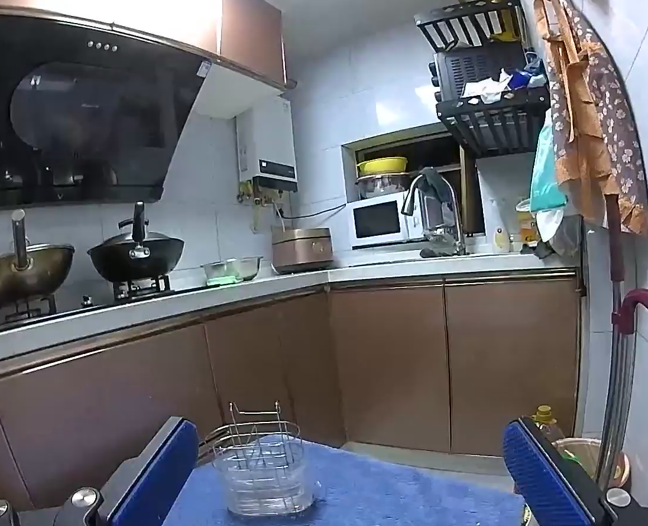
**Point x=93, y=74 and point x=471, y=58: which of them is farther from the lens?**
Point x=471, y=58.

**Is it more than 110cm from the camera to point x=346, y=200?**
Yes.

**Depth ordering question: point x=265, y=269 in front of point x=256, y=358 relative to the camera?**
No.

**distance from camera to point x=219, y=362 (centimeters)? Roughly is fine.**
~91cm.

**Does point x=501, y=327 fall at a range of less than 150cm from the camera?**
Yes.

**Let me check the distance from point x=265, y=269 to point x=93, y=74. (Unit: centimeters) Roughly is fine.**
~131cm.

